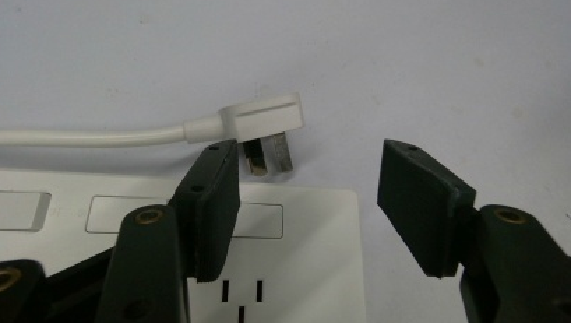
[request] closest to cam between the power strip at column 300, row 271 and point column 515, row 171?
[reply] The power strip at column 300, row 271 is nearer the lens.
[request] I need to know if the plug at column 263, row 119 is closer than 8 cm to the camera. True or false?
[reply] false
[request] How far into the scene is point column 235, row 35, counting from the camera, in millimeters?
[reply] 181 mm.
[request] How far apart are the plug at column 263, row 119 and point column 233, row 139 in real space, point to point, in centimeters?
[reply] Straight line: 1.5 cm.
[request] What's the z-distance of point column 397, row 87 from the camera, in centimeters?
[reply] It's roughly 18.4 cm from the lens.
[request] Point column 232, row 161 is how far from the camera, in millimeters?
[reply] It's roughly 93 mm from the lens.
